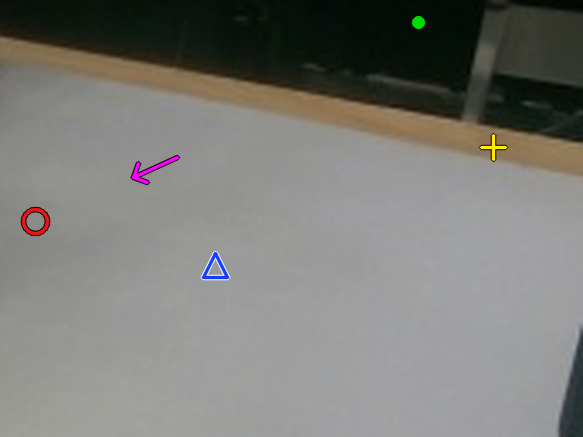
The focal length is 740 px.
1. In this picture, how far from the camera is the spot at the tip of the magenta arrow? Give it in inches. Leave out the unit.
15.8
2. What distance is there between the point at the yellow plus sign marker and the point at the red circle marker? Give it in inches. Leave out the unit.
12.1
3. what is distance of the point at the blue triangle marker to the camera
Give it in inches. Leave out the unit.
13.1
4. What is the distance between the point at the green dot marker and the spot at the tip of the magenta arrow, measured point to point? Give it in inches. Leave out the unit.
74.6
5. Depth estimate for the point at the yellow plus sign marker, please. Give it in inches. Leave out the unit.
20.4
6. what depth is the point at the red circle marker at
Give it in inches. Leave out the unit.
13.9
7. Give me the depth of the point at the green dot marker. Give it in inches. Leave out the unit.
85.7
